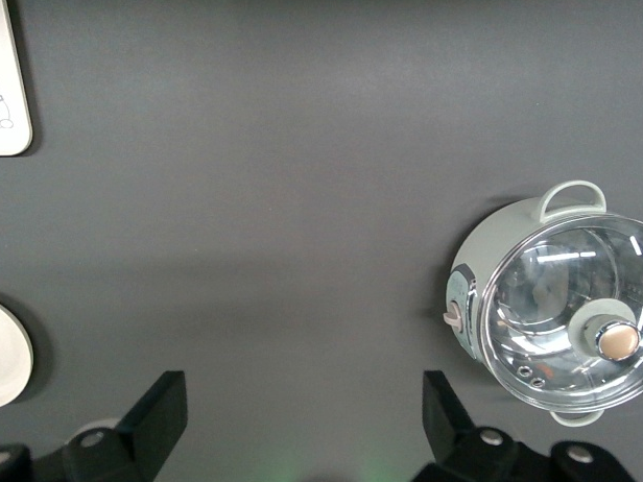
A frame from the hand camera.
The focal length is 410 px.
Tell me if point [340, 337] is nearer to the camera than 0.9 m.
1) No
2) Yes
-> 2
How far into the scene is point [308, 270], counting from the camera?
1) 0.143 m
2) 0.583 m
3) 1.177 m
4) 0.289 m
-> 2
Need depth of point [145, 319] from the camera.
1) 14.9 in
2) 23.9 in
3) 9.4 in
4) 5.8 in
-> 2
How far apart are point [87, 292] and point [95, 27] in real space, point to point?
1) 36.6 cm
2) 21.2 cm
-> 1
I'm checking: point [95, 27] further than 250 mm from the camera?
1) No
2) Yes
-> 2
